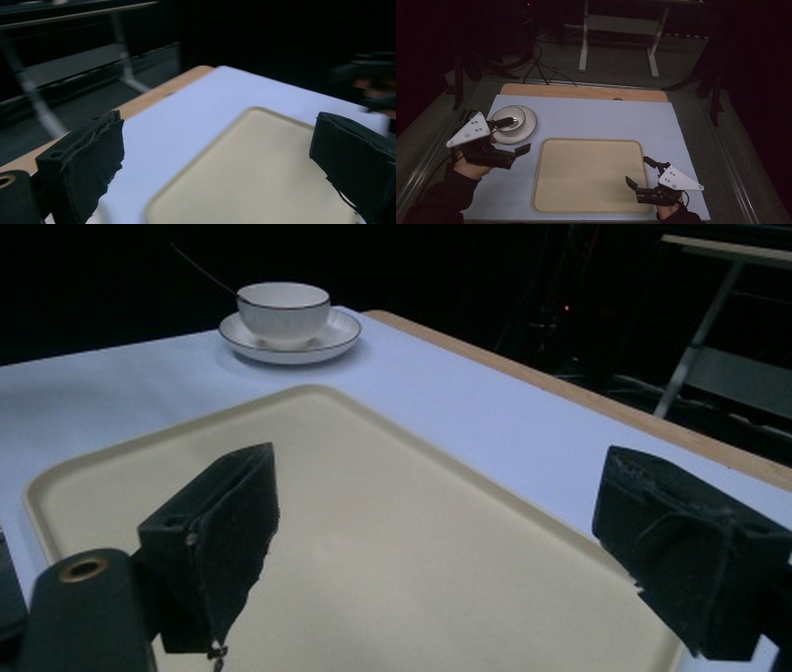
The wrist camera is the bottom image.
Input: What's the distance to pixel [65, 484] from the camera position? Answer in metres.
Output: 0.293 metres
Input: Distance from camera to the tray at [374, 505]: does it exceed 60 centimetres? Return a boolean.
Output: false
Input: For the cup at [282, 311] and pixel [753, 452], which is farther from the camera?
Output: pixel [753, 452]
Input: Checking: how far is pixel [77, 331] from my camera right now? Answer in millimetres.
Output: 530 millimetres
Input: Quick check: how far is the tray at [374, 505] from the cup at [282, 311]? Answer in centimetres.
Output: 27.1 centimetres
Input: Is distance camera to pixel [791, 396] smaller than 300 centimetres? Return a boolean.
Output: true
